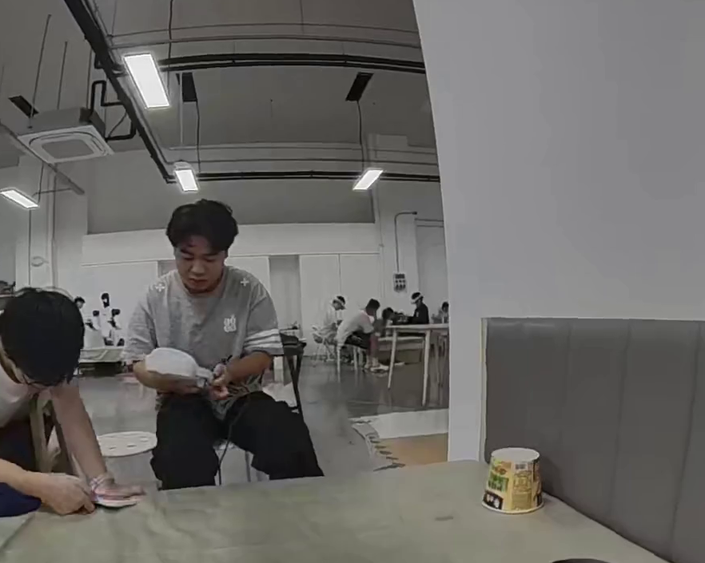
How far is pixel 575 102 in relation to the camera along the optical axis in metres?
0.902

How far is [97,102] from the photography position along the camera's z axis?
5218mm

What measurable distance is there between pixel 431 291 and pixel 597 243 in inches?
276.38

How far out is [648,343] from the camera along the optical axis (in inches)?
26.01

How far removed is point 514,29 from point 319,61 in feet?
13.807

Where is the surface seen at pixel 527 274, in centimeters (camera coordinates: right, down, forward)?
(45.7, -2.9, 114.2)

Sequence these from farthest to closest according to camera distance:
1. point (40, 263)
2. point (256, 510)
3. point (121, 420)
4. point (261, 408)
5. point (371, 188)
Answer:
point (371, 188) → point (40, 263) → point (121, 420) → point (261, 408) → point (256, 510)

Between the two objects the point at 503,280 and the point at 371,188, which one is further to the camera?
the point at 371,188

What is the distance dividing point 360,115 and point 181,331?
7.962 m

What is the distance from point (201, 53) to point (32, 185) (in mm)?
4378

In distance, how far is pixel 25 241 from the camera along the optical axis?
656.7cm

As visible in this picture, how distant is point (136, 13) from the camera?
4.898 metres

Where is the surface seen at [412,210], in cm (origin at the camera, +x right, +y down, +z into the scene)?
(111.1, -130.1, 825.6)

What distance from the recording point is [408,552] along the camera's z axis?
0.656 meters

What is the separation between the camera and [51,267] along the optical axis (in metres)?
6.663

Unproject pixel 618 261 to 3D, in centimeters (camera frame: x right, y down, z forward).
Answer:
(51.8, -5.4, 80.3)

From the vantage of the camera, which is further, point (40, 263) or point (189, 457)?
point (40, 263)

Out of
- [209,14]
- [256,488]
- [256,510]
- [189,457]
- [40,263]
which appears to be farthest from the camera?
[40,263]

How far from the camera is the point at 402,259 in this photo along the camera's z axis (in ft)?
25.977

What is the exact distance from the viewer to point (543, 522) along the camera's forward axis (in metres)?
0.739

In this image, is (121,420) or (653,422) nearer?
(653,422)

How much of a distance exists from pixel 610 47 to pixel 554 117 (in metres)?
0.247

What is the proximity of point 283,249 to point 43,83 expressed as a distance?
4.824 m
